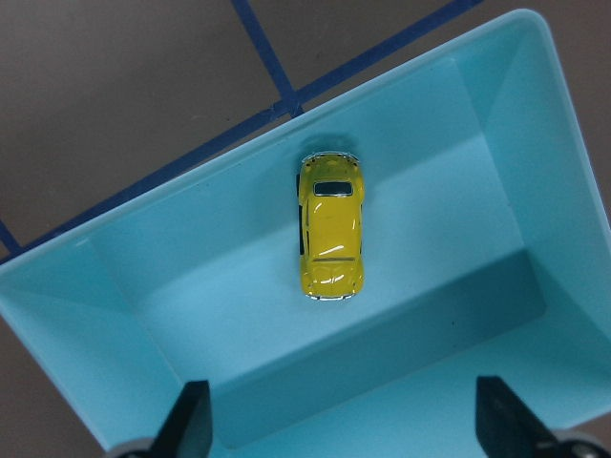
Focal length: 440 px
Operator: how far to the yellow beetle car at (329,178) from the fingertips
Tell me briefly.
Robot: Estimated at 166 millimeters.
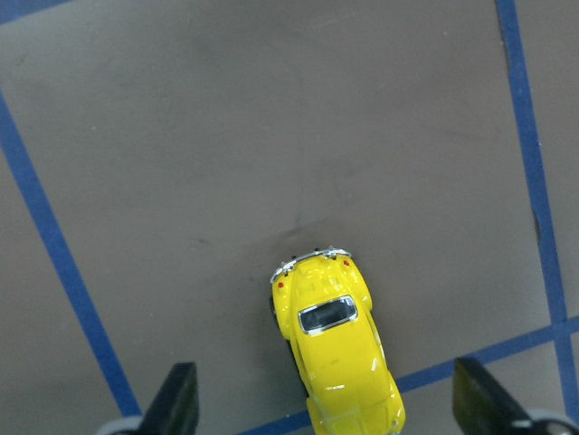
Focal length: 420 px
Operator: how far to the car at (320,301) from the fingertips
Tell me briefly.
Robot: Estimated at 38 millimeters.
